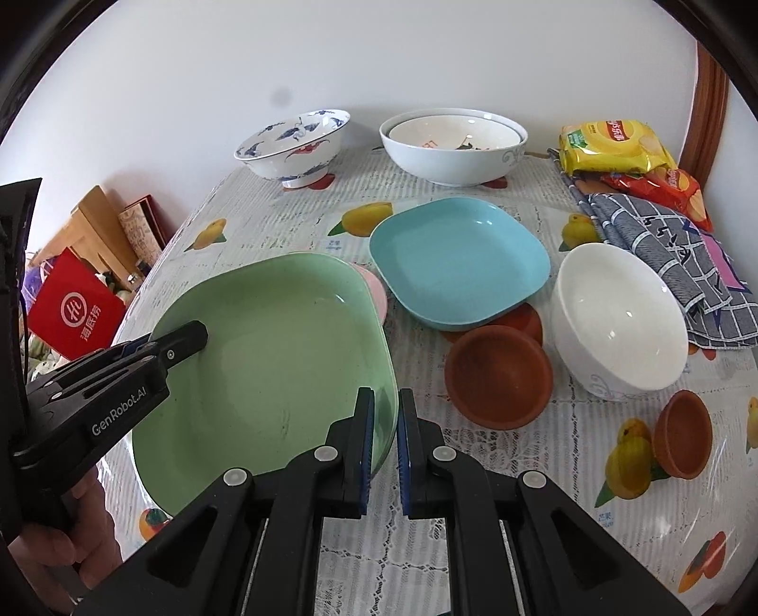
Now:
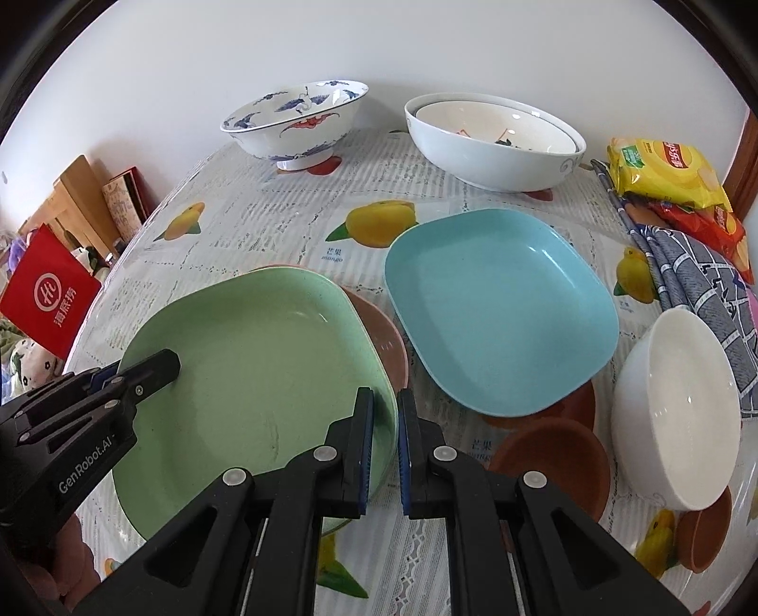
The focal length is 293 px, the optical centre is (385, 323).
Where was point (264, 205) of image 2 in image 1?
[276, 216]
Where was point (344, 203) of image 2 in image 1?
[339, 208]
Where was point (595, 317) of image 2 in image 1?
[532, 263]
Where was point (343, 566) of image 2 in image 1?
hidden
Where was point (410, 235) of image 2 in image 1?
[387, 223]
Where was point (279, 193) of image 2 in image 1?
[287, 206]
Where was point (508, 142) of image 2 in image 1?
[469, 146]
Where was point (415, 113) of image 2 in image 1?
[388, 133]
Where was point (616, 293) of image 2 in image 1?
[562, 249]
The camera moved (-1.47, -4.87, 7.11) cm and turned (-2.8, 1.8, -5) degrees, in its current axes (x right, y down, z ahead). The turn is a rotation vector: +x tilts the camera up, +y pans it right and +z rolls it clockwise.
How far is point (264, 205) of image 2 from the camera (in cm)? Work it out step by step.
Match in image 1: (276, 216)
Lens distortion: too large to triangulate
Estimated depth ≈ 27.0 cm
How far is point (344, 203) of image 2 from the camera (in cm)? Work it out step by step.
Match in image 1: (339, 208)
Lens distortion: too large to triangulate
Estimated depth ≈ 25.6 cm
